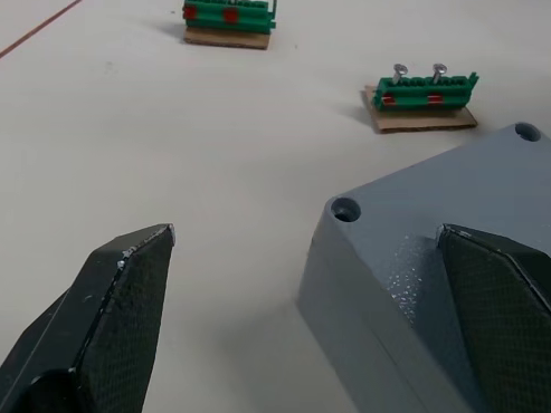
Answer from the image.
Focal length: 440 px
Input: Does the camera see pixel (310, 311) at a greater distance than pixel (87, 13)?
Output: No.
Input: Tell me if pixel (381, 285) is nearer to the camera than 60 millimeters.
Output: No.
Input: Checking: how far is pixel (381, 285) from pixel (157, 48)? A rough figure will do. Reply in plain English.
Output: From pixel (381, 285) to pixel (157, 48) it is 179 millimeters.
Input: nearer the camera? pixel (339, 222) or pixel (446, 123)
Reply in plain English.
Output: Out of pixel (339, 222) and pixel (446, 123), closest to the camera is pixel (339, 222).
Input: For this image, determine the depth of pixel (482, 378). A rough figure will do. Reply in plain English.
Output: The distance between the camera and pixel (482, 378) comes out to 81 millimeters.
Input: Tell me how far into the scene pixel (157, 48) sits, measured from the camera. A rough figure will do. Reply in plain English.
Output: The z-distance from the camera to pixel (157, 48) is 220 millimeters.
